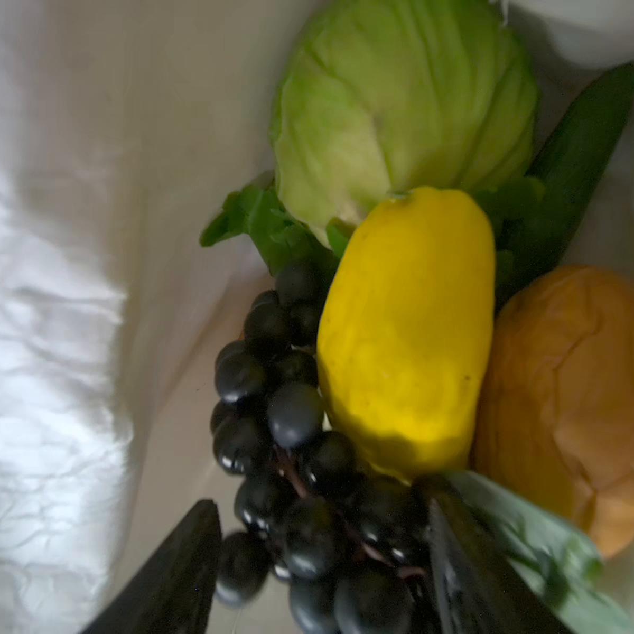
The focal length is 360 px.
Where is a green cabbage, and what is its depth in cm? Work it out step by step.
Pixel: (405, 104)
Opposite edges: (271, 141), (527, 57)
Span in pixels = sqrt((527 - 271)^2 + (141 - 57)^2) = 269 px
Real span ≈ 7.8 cm
Distance from the camera = focal length * real span / span in pixels = 360 * 7.8 / 269 = 10.4 cm
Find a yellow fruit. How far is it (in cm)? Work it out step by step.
Pixel: (405, 326)
Opposite edges: (321, 318), (489, 344)
Span in pixels = sqrt((489 - 321)^2 + (344 - 318)^2) = 170 px
Real span ≈ 4.7 cm
Distance from the camera = focal length * real span / span in pixels = 360 * 4.7 / 170 = 10.0 cm
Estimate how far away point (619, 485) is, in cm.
9.2
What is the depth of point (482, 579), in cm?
6.6
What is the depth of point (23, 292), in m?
0.07
